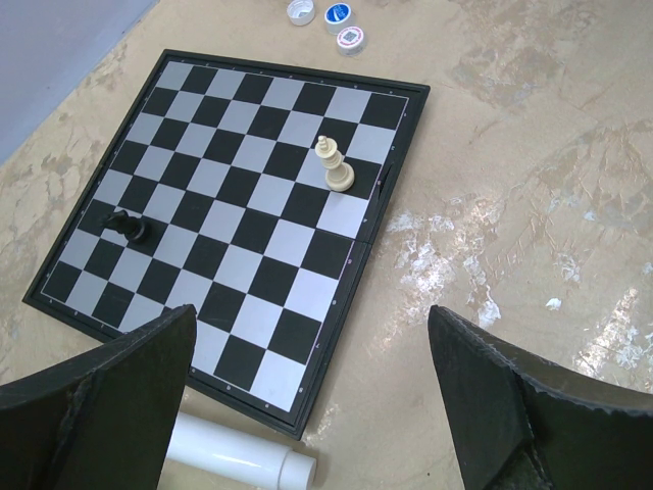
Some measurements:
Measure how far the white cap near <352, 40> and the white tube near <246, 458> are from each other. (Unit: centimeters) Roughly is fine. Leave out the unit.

40

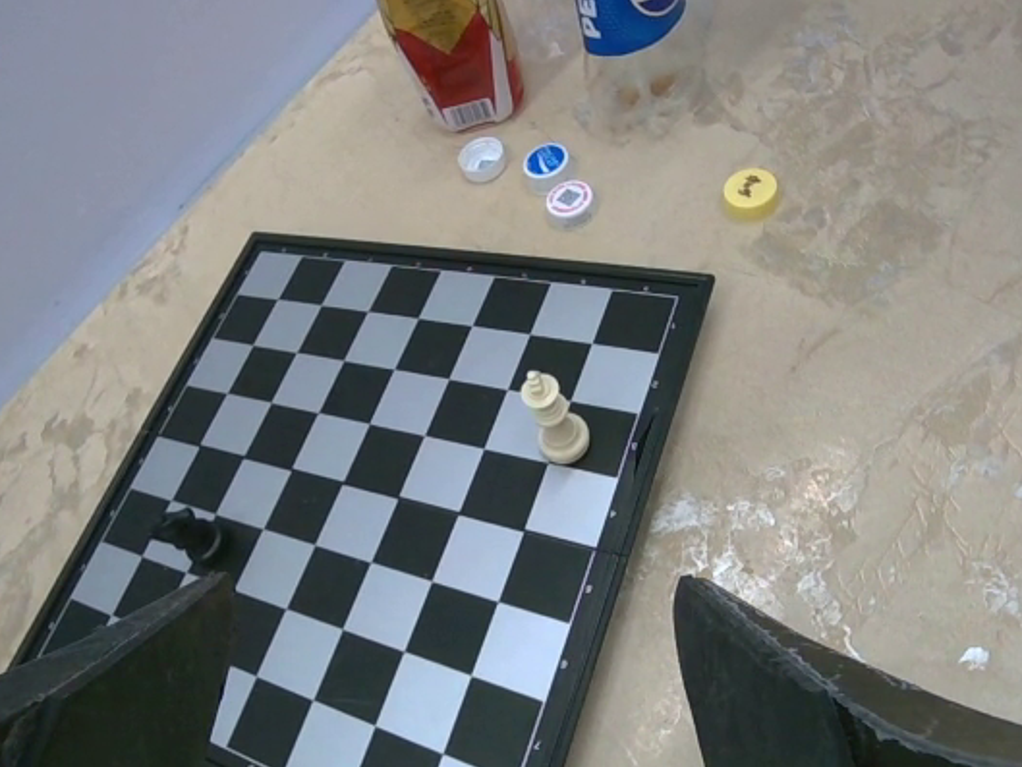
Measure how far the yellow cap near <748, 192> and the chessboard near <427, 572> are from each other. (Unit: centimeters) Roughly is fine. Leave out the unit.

27

